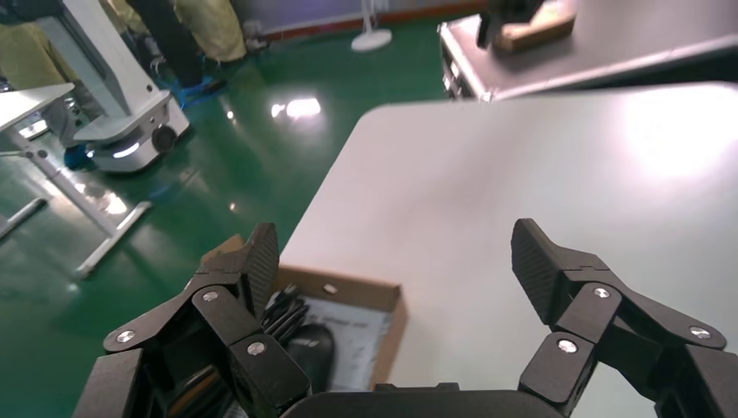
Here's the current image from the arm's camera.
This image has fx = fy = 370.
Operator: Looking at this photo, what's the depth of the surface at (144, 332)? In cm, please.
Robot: It's about 9.7 cm away.
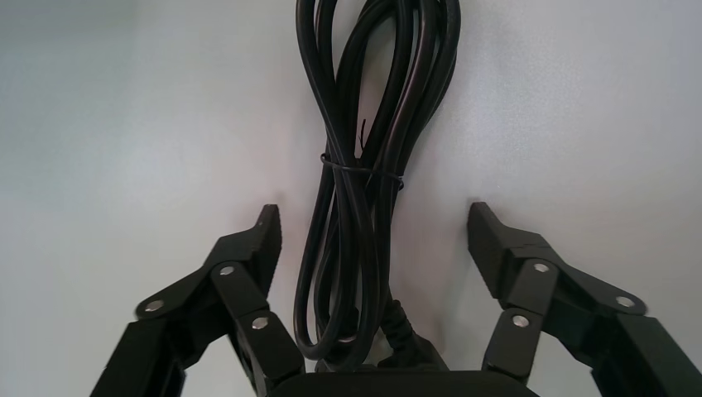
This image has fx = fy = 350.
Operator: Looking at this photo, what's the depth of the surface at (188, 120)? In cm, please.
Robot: It's about 16.5 cm away.
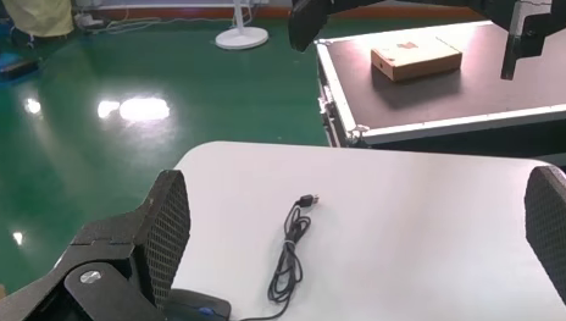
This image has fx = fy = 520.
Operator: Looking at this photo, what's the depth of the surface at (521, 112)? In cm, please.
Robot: It's about 160.7 cm away.
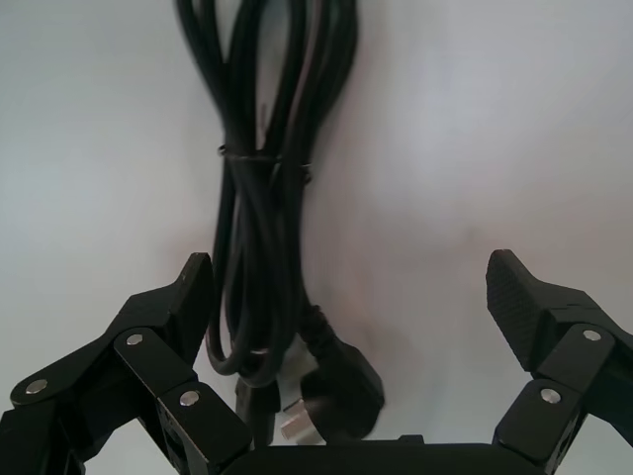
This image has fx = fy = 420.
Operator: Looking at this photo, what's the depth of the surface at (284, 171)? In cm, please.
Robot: It's about 15.6 cm away.
